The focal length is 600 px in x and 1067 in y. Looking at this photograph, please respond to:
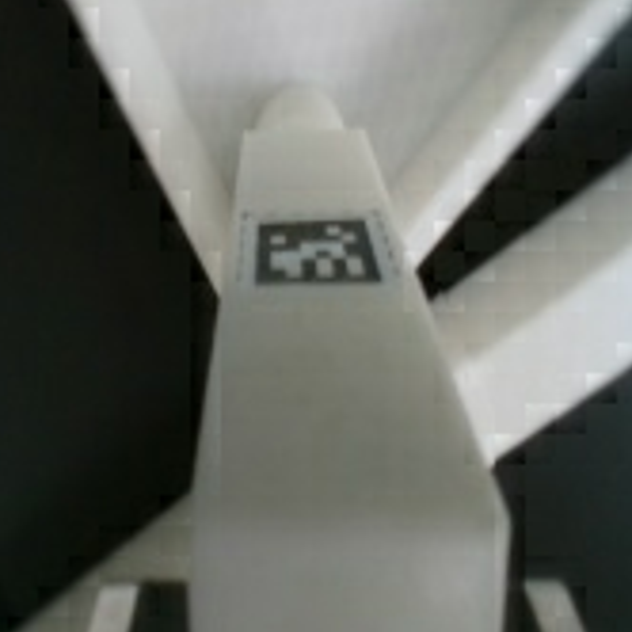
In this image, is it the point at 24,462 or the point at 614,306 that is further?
the point at 24,462

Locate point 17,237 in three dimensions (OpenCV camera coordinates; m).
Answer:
(-0.093, -0.014, 0.184)

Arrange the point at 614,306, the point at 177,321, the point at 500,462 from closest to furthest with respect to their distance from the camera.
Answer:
the point at 614,306
the point at 177,321
the point at 500,462

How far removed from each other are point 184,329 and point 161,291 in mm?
10

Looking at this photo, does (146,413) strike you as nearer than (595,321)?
No

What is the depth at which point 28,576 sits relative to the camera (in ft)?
0.690

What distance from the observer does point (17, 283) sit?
18.7cm

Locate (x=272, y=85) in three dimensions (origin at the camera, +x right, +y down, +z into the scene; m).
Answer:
(-0.013, -0.039, 0.178)

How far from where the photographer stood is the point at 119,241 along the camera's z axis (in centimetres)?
18.6

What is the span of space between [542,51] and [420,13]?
0.037 meters

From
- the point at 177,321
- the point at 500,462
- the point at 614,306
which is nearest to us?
the point at 614,306

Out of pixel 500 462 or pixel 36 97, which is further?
pixel 500 462

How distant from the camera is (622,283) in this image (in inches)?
6.75

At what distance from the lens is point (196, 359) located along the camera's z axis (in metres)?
0.197

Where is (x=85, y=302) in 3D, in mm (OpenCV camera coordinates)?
(-74, -2, 190)

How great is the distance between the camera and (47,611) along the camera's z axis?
0.211m

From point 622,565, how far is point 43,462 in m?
0.207

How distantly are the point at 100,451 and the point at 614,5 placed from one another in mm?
179

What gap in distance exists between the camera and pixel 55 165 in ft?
0.590

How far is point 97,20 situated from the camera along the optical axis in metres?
0.169

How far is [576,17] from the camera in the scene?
0.180 m

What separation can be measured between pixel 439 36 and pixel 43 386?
0.140 metres

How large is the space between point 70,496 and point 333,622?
164mm
